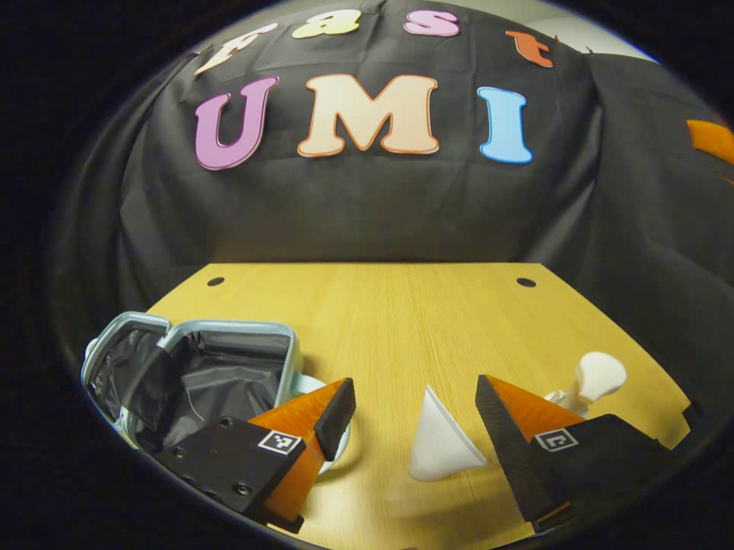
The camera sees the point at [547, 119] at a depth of 41 cm.
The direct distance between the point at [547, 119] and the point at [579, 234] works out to 43 cm.
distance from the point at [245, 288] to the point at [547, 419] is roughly 62 cm
